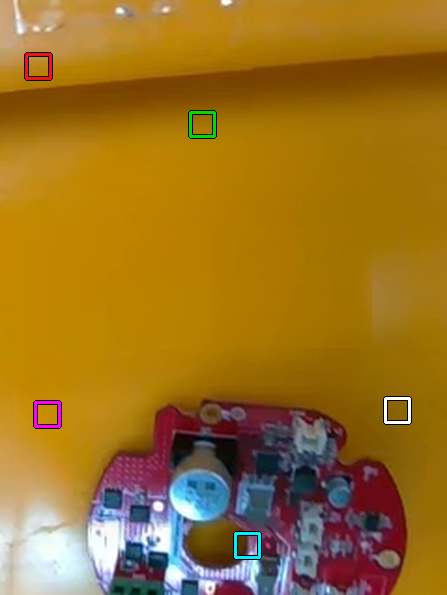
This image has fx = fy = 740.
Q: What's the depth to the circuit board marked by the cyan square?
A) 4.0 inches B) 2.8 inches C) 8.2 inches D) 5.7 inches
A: C)
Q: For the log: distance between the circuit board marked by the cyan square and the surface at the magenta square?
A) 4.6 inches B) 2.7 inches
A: B)
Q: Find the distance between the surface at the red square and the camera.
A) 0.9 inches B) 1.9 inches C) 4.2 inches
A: C)
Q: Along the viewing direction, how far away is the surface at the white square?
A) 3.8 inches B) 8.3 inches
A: B)
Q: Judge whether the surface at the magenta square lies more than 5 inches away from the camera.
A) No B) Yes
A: B)
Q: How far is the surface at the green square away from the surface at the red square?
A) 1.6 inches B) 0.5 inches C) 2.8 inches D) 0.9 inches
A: C)
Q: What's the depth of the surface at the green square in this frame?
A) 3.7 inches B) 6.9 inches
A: B)
